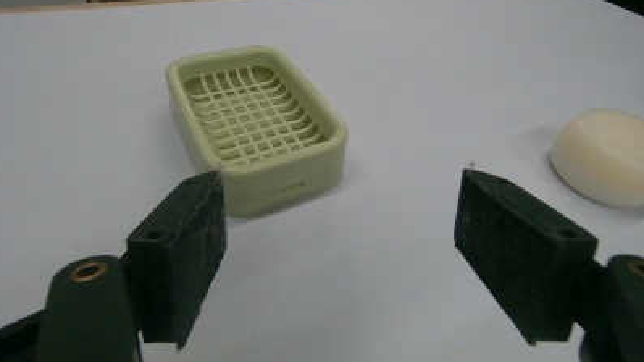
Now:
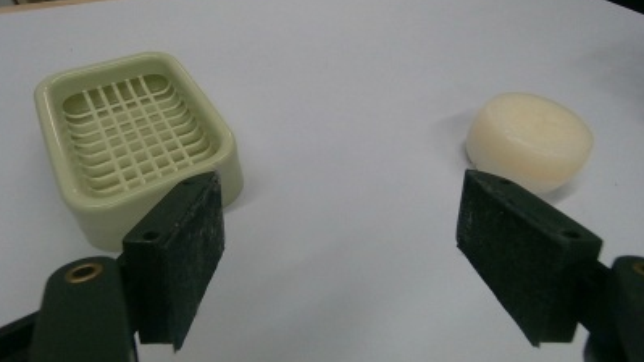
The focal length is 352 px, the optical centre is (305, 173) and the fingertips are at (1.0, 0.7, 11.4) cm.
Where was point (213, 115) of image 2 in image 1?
[325, 105]
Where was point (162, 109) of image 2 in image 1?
[269, 97]
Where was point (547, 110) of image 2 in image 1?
[640, 126]
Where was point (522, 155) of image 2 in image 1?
[616, 167]
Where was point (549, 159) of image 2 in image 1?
out of view
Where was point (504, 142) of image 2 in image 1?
[597, 153]
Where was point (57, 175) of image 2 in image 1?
[197, 142]
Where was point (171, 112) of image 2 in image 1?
[278, 100]
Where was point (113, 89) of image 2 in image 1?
[225, 76]
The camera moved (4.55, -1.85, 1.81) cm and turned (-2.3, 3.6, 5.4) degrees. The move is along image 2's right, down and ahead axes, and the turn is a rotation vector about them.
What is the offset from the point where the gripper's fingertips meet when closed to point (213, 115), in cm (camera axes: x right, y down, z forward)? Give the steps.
Same point in image 1: (325, 105)
Lens distortion: small
With the camera's turn undone = (325, 105) rotated by (2.3, -3.6, -5.4) degrees = (296, 90)
Shift in x = 296 - 213 = 83 px
Pixels from centre = 296 - 305 = -9 px
Depth = (focal length * move right - pixels from centre * move ahead) / shift = (352 * 4.55 - (-9) * 1.81) / 83 = (1601.6 - (-16.29)) / 83 = 1617.89 / 83 = 19.5 cm
Right of the camera = (x - centre x) * depth / focal length = (213 - 305) * 19.5 / 352 = -5.1 cm
Down from the camera = (y - centre y) * depth / focal length = (115 - 173) * 19.5 / 352 = -3.2 cm
Offset = (right, down, depth) - fingertips = (-5.1, -3.2, 19.5) - (1.0, 0.7, 11.4) = (-6.1, -3.9, 8.1) cm
Between the fingers? no
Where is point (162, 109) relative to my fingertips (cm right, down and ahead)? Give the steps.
Same point in image 1: (269, 97)
Lens distortion: small
With the camera's turn undone = (269, 97) rotated by (2.3, -3.6, -5.4) degrees = (238, 86)
Shift in x = 238 - 162 = 76 px
Pixels from centre = 238 - 305 = -67 px
Depth = (focal length * move right - pixels from centre * move ahead) / shift = (352 * 4.55 - (-67) * 1.81) / 76 = (1601.6 - (-121.27)) / 76 = 1722.87 / 76 = 22.7 cm
Right of the camera = (x - centre x) * depth / focal length = (162 - 305) * 22.7 / 352 = -9.2 cm
Down from the camera = (y - centre y) * depth / focal length = (109 - 173) * 22.7 / 352 = -4.1 cm
Offset = (right, down, depth) - fingertips = (-9.2, -4.1, 22.7) - (1.0, 0.7, 11.4) = (-10.2, -4.8, 11.3) cm
Between the fingers? no
